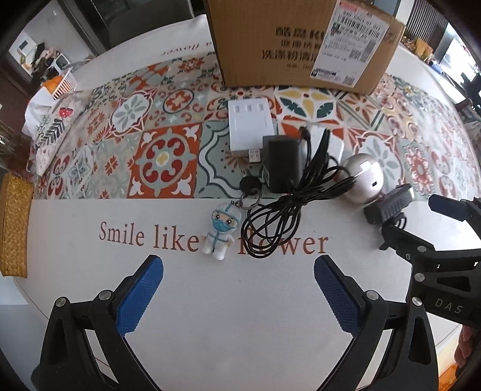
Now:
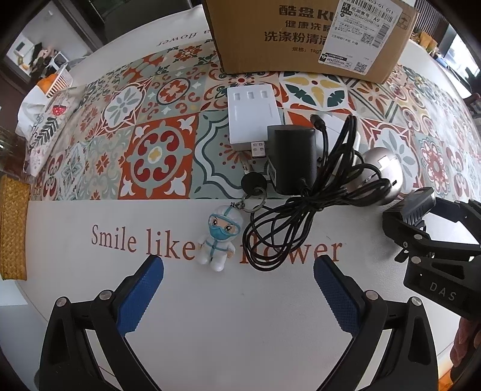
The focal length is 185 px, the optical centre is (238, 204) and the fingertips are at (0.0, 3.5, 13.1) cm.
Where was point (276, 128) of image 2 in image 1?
[269, 139]
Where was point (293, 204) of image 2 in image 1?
[282, 200]
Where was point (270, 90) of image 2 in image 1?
[266, 103]
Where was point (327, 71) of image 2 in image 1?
[318, 85]
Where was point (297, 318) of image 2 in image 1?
[289, 302]
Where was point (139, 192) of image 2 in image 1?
[147, 191]
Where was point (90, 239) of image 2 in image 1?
[98, 235]
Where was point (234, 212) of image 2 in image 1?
[234, 208]
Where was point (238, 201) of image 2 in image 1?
[237, 200]
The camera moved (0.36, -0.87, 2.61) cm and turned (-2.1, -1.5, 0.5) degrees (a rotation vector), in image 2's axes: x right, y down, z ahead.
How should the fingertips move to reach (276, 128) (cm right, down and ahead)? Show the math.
Same point in image 1: (269, 139)
Lens distortion: small
With the camera's turn undone = (269, 139) rotated by (2.1, 1.5, -0.5) degrees = (274, 131)
Disparity in y = 131 - 128 = 3 px, too small to triangulate
Estimated depth: about 11.1 cm
Right of the camera: about 2.4 cm
Down from the camera: about -4.9 cm
Offset = (right, down, depth) - fingertips = (2.4, -4.9, 11.1) - (0.0, 3.5, 13.1) = (2.4, -8.4, -2.0) cm
Between the fingers? no
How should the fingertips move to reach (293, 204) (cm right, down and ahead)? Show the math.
Same point in image 1: (282, 200)
Lens distortion: small
With the camera's turn undone = (282, 200) rotated by (2.1, 1.5, -0.5) degrees = (287, 193)
Disparity in y = 193 - 204 = -11 px
Pixels from centre = 193 - 204 = -11 px
Depth = (focal length * move down - pixels from centre * move ahead) / disparity = (185 * (-0.87) - (-11) * 2.61) / (-11) = (-160.95 - (-28.71)) / (-11) = -132.24 / (-11) = 12.0 cm
Right of the camera = (x - centre x) * depth / focal length = (293 - 238) * 12.0 / 185 = 3.6 cm
Down from the camera = (y - centre y) * depth / focal length = (204 - 204) * 12.0 / 185 = 0.0 cm
Offset = (right, down, depth) - fingertips = (3.6, 0.0, 12.0) - (0.0, 3.5, 13.1) = (3.6, -3.5, -1.1) cm
Between the fingers? no
